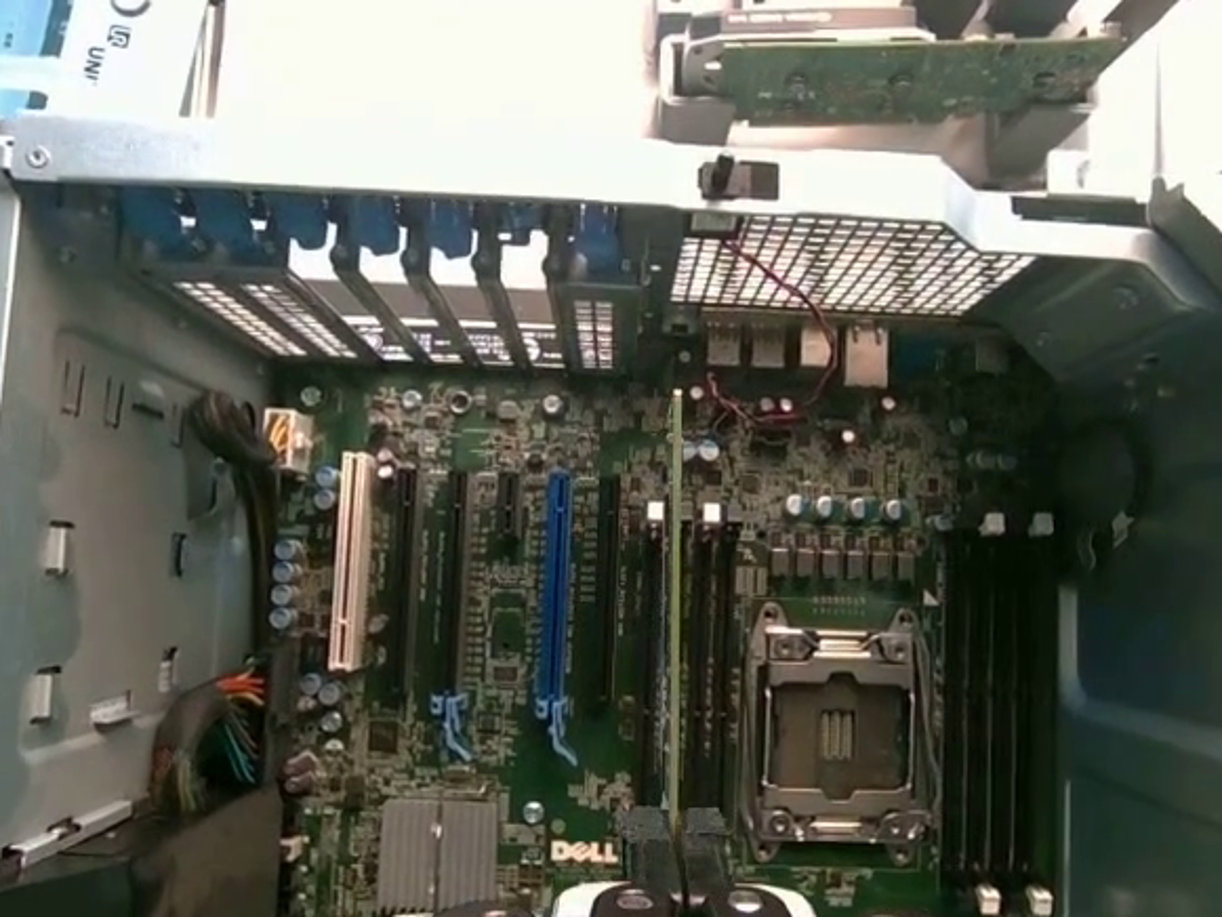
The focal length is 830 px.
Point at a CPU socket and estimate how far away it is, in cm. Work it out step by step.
Location: (829, 695)
Edges: (836, 632), (836, 842)
Size in pixels = 842 - 632 = 210 px
Actual size ≈ 8.4 cm
Distance from the camera = focal length * actual size / size in pixels = 830 * 8.4 / 210 = 33.2 cm
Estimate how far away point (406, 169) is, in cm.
19.7
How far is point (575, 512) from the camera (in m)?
0.34
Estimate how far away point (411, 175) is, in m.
0.20
